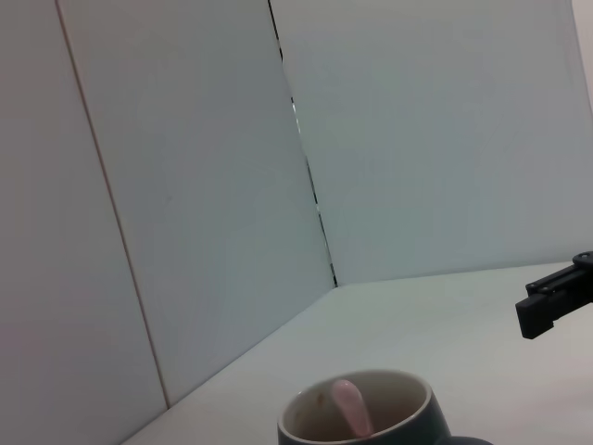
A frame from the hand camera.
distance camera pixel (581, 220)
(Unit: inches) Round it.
29 inches

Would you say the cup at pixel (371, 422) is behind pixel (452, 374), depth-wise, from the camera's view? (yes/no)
no

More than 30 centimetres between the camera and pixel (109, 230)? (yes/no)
yes

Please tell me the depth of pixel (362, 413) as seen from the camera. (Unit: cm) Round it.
31 centimetres

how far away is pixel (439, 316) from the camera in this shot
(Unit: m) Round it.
0.65 metres

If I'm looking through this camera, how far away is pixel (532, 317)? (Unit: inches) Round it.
13 inches

